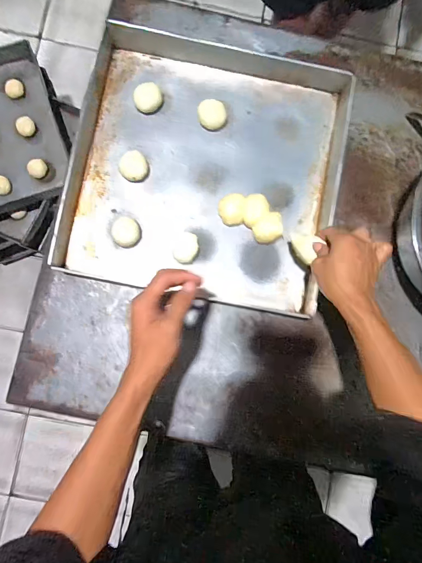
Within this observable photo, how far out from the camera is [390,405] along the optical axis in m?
0.40

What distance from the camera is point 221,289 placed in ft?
2.07

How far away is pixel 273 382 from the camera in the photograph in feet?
2.10

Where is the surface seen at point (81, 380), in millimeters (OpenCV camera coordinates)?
(-234, 178, 615)

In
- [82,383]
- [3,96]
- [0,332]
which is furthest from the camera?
[0,332]

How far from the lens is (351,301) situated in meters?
0.45

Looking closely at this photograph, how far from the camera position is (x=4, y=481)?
126.5cm

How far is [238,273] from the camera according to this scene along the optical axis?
0.64m

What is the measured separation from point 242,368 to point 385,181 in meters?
0.45

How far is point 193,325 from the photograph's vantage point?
0.64m

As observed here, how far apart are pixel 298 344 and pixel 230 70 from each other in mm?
546

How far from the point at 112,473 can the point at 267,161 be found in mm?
560

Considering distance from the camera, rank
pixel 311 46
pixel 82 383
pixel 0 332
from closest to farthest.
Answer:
1. pixel 82 383
2. pixel 311 46
3. pixel 0 332

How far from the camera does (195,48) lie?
66.4cm

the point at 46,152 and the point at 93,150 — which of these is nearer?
the point at 93,150

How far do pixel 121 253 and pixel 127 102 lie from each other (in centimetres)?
28.6

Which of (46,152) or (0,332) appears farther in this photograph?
(0,332)

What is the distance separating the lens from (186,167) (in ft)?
2.12

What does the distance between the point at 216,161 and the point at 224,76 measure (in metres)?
0.17

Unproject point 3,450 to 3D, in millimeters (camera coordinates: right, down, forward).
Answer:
(-785, 639, 1293)

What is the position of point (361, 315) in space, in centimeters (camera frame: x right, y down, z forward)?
(19.3, 4.3, 43.6)

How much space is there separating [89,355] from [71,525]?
0.32 m
